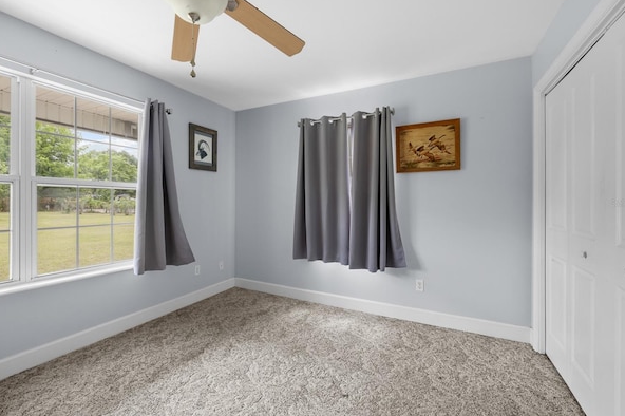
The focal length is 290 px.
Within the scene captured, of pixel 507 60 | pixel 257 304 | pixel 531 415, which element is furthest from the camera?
pixel 257 304

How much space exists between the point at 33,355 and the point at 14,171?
1.28 m

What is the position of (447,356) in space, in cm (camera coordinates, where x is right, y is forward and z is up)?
(101, 218, -111)

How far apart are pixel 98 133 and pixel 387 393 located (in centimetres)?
303

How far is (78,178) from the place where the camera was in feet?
7.53

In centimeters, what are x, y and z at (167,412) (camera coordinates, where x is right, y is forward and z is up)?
(-81, 161, -113)

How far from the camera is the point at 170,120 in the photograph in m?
2.98

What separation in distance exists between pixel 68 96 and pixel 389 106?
9.21 ft

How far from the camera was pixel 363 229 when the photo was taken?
9.60 ft

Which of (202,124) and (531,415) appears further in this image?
(202,124)

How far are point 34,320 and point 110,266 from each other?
0.61 metres

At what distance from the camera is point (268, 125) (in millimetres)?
3580

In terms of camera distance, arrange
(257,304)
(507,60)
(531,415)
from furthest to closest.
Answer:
(257,304), (507,60), (531,415)

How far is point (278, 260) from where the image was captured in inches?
140

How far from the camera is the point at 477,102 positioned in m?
2.53

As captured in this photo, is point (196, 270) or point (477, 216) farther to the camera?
point (196, 270)

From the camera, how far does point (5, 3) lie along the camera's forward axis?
1.74 m

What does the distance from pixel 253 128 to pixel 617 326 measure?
3550 millimetres

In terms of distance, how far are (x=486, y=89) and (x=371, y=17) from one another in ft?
4.27

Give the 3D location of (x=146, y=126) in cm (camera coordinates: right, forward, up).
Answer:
(-150, 256, 74)

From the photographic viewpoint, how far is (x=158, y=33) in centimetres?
205

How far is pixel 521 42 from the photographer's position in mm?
2168
